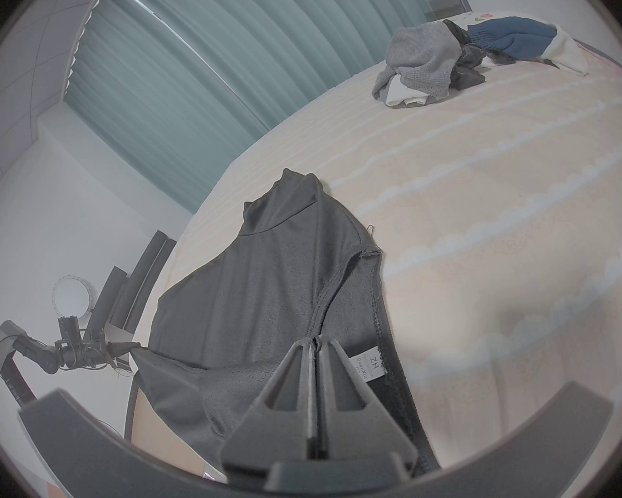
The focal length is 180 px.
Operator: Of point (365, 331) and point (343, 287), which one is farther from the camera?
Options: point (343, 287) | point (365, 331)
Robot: point (343, 287)
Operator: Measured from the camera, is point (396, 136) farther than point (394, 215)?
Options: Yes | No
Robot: Yes
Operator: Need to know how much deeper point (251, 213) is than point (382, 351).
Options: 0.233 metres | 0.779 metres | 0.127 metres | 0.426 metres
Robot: 0.233 metres
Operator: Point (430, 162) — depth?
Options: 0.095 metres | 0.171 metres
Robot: 0.171 metres
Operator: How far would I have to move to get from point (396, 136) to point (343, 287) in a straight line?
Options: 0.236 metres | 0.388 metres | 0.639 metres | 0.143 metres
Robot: 0.236 metres
